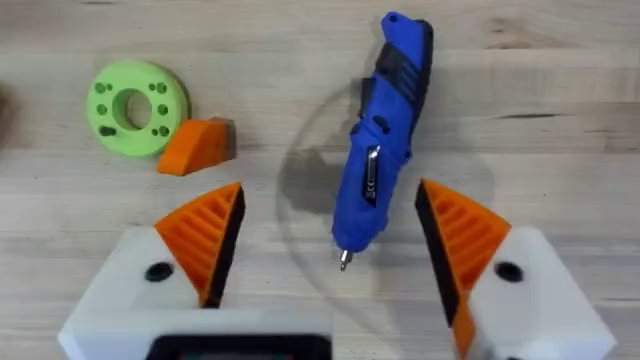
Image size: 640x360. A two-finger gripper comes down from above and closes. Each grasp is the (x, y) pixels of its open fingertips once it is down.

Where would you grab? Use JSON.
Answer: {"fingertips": [[170, 178], [212, 117]]}

